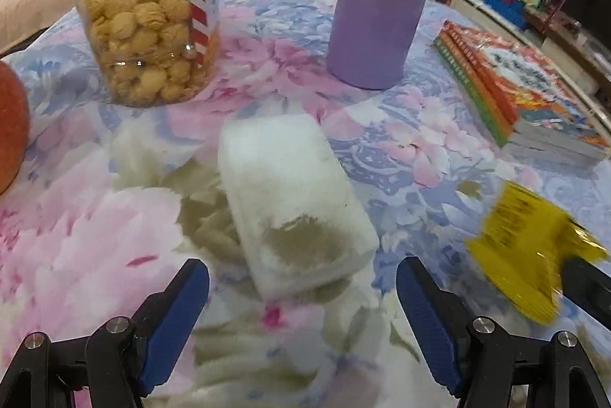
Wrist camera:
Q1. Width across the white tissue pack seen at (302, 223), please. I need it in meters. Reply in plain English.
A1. A gripper closing on the white tissue pack seen at (302, 223) needs an opening of about 0.050 m.

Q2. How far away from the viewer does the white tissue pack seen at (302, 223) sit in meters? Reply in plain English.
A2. The z-distance from the camera to the white tissue pack seen at (302, 223) is 0.116 m.

